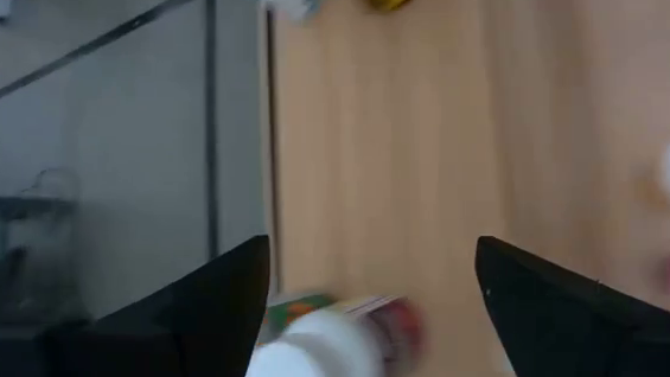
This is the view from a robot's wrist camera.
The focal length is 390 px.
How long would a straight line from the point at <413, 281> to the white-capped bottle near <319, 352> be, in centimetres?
They're about 11.9 cm apart.
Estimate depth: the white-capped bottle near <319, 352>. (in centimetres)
18.3 cm from the camera.
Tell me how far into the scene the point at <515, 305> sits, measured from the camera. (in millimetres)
Somewhere near 86 mm.
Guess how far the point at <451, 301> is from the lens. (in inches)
It's roughly 10.5 in from the lens.
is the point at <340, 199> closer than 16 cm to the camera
no
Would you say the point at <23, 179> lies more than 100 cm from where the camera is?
yes
